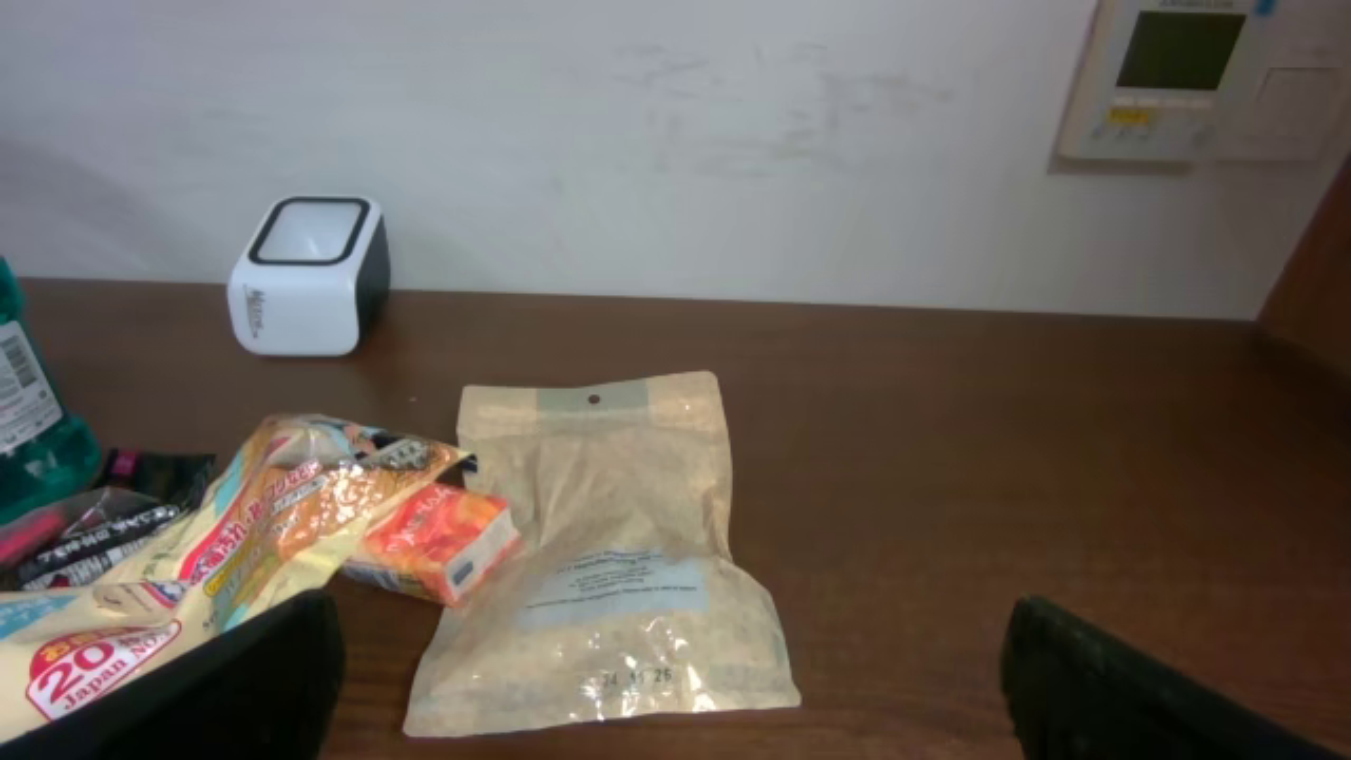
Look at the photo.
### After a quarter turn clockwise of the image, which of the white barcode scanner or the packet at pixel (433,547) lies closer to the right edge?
The white barcode scanner

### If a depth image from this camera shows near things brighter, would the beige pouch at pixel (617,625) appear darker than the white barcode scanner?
No

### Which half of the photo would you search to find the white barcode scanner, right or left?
Left

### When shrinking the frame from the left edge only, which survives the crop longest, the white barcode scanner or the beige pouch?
The beige pouch

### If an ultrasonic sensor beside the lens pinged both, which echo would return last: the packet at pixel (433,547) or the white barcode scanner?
The white barcode scanner

